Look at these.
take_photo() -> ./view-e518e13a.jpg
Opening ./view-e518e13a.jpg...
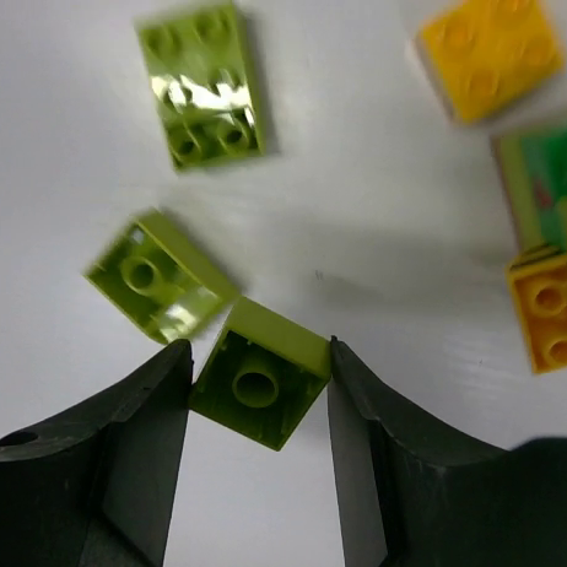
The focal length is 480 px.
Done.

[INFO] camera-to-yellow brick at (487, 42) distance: 136 millimetres
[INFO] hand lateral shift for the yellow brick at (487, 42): right by 66 millimetres
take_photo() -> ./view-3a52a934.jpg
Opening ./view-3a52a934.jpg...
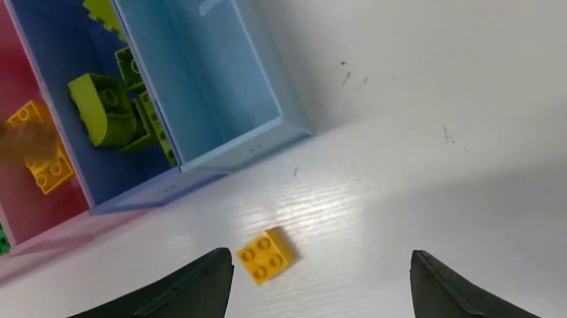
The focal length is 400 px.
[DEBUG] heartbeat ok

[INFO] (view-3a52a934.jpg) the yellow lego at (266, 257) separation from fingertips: 160 millimetres
